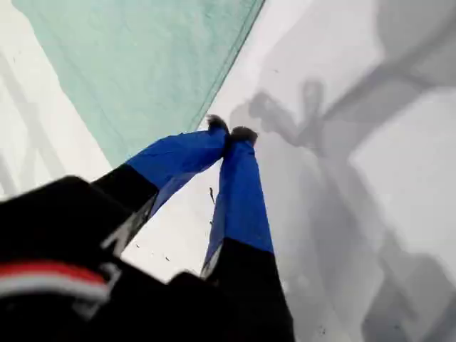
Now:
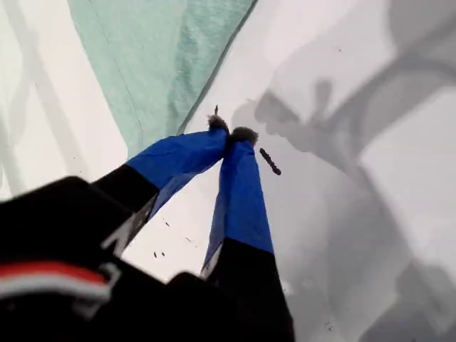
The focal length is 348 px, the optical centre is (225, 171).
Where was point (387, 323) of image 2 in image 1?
[370, 311]
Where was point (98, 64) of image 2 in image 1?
[90, 120]
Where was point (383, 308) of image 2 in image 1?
[364, 296]
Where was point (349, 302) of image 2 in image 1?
[334, 298]
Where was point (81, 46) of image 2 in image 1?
[74, 108]
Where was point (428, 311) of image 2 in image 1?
[402, 290]
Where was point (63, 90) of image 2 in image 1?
[63, 149]
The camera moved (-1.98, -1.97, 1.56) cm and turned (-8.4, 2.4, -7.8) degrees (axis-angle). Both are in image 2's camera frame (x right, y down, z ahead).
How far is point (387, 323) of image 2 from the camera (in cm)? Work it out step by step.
Match in image 1: (370, 311)
Lens distortion: small
Without the rotation = (370, 311) rotated by (8.4, -2.4, 7.8) degrees = (331, 269)
Disparity in x = 331 - 387 = -56 px
Pixels from centre = 331 - 225 = 106 px
Depth = (focal length * move right - pixels from centre * move ahead) / disparity = (348 * (-1.98) - 106 * 1.56) / (-56) = (-689.04 - 165.36) / (-56) = -854.4 / (-56) = 15.3 cm
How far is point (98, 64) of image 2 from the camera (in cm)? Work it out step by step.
Match in image 1: (90, 120)
Lens distortion: small
Without the rotation = (90, 120) rotated by (8.4, -2.4, 7.8) degrees = (80, 45)
Disparity in y = 45 - 64 = -19 px
Pixels from centre = 45 - 171 = -126 px
Depth = (focal length * move down - pixels from centre * move ahead) / disparity = (348 * (-1.97) - (-126) * 1.56) / (-19) = (-685.56 - (-196.56)) / (-19) = -489 / (-19) = 25.7 cm
